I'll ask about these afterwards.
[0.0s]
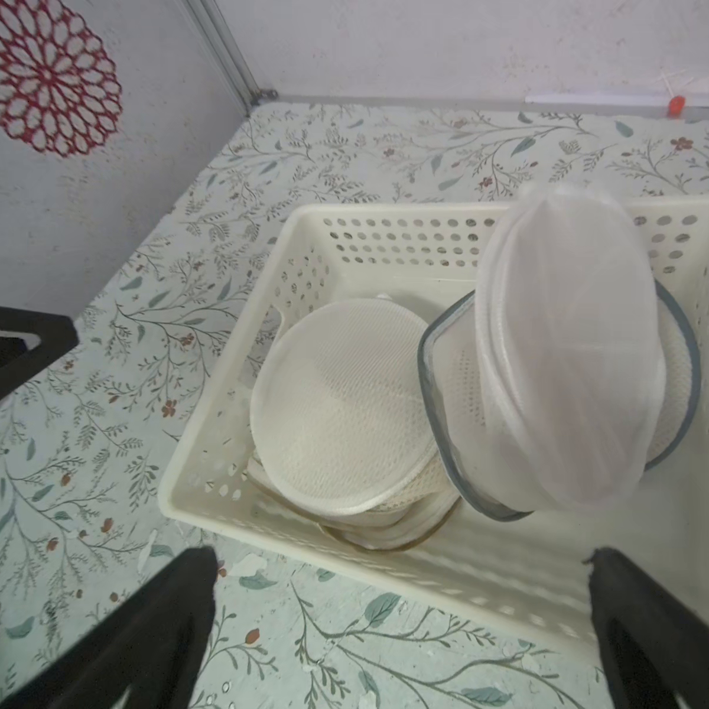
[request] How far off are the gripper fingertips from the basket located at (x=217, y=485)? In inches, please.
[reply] Distance from the claw tips to the basket located at (x=217, y=485) is estimated at 9.6in.
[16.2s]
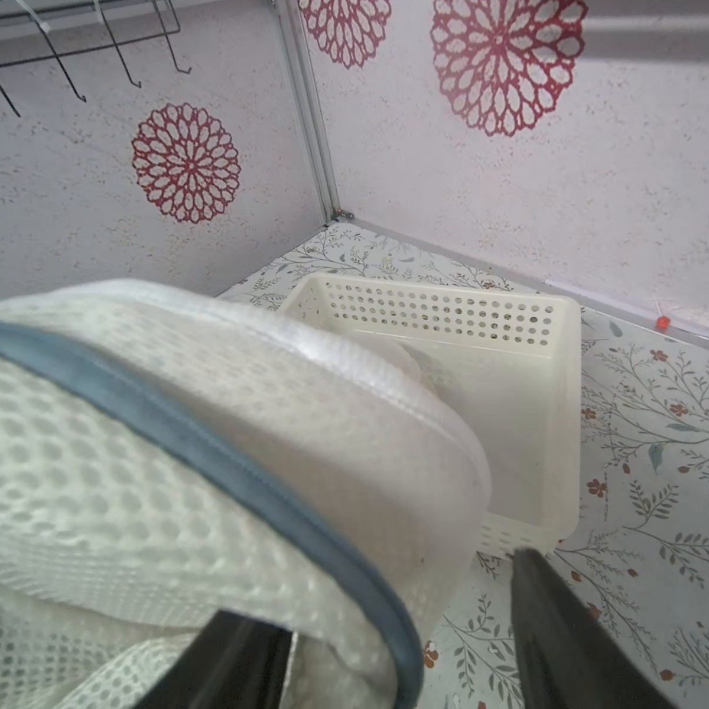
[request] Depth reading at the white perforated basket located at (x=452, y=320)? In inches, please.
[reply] The picture puts the white perforated basket located at (x=452, y=320) at a depth of 19.7in.
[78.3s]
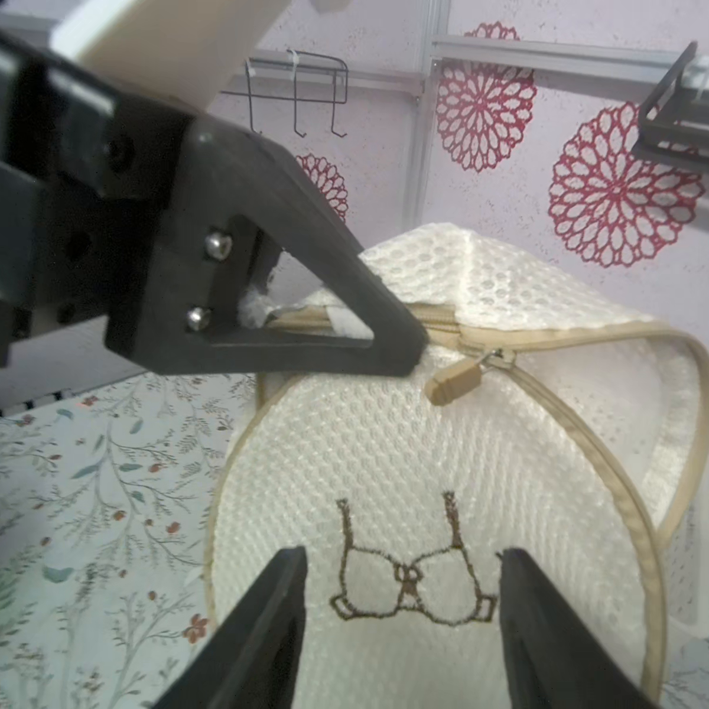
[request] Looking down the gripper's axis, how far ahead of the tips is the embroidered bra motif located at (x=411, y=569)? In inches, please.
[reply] The approach depth from the fingertips to the embroidered bra motif located at (x=411, y=569) is about 1.0in.
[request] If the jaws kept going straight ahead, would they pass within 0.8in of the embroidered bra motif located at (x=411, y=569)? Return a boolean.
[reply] False
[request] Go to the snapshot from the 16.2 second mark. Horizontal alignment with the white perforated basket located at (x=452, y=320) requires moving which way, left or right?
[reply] The side of the gripper that the white perforated basket located at (x=452, y=320) is on is the right.
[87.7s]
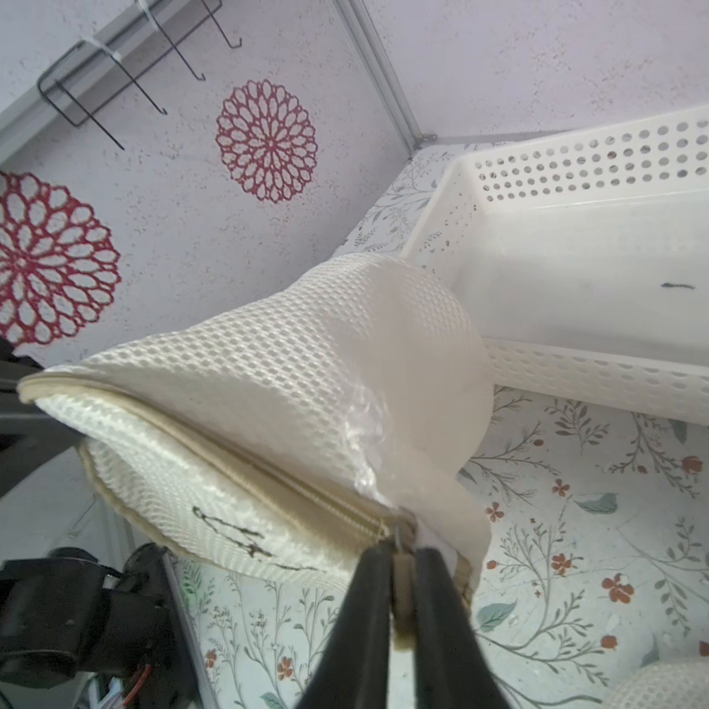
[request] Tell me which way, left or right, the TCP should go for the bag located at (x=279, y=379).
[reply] In this image, the bag located at (x=279, y=379) sits on the gripper's left.
